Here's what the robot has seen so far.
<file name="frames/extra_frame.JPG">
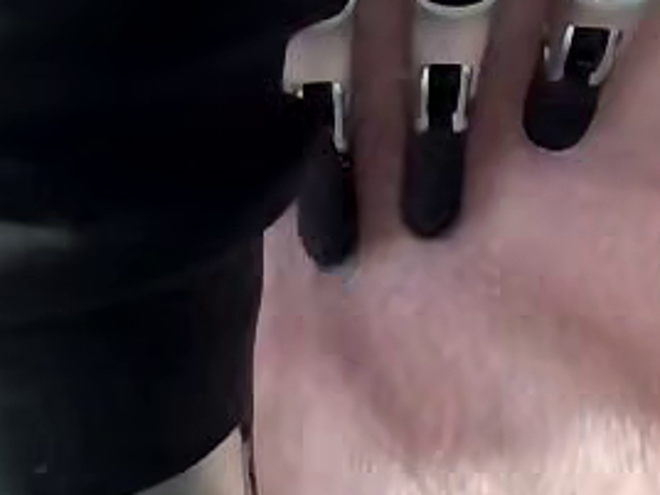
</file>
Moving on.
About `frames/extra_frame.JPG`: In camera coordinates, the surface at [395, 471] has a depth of 177 mm.
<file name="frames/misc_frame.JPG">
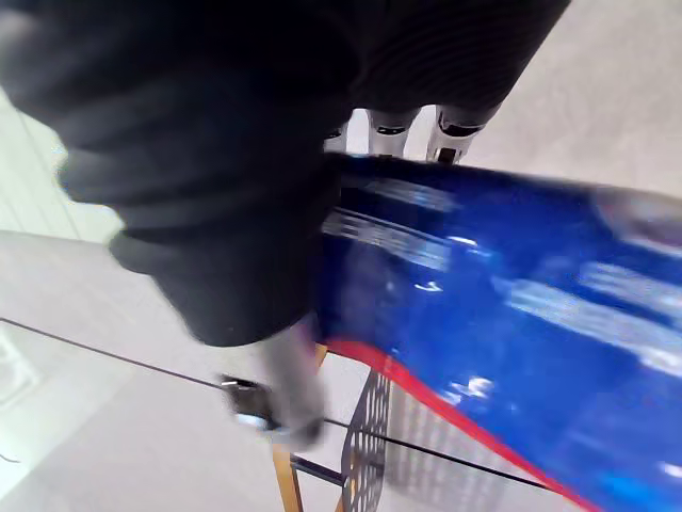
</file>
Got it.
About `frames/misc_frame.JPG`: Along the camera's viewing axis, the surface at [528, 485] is 308 mm out.
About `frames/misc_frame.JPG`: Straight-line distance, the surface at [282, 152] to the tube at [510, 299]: 54 mm.
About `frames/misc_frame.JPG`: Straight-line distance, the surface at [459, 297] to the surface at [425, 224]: 18 mm.
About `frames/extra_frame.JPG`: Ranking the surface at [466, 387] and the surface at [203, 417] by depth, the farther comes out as the surface at [466, 387].
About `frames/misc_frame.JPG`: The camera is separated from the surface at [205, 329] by 71 mm.
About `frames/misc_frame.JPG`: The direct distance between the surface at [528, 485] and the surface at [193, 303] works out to 383 mm.
